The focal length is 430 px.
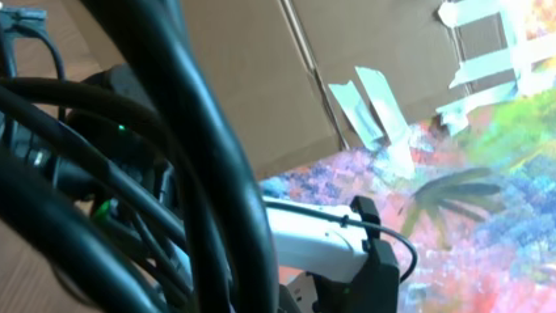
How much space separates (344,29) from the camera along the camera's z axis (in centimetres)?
91.9

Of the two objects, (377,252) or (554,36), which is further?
(554,36)

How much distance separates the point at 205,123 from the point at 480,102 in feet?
3.592

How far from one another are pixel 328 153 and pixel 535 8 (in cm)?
54.0

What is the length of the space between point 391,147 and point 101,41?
28.59 inches

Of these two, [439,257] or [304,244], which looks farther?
[439,257]

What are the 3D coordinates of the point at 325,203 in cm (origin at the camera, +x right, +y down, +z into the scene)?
(12.5, 12.5, 114.6)

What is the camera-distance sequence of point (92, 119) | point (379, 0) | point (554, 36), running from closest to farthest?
1. point (92, 119)
2. point (379, 0)
3. point (554, 36)

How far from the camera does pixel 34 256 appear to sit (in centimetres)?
55.1

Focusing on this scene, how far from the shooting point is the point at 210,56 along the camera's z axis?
3.035 feet

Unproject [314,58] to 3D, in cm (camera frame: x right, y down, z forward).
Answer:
(7.7, -21.6, 94.2)

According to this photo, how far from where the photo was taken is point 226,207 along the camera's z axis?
66 millimetres

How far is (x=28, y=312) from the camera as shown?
1.664 feet

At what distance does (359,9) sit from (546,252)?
2.994 feet

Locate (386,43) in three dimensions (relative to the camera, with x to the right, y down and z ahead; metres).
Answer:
(0.234, -0.246, 0.942)

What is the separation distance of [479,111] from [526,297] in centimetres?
67.7

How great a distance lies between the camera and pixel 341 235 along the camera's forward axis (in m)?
0.419

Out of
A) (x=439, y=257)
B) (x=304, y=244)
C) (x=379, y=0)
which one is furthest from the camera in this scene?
(x=439, y=257)

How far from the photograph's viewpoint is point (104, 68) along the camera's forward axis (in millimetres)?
928

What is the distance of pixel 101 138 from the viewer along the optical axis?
11.98 inches

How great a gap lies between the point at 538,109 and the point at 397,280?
84.2cm

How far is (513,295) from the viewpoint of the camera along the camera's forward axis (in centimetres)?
134.7

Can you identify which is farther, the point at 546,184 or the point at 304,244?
the point at 546,184
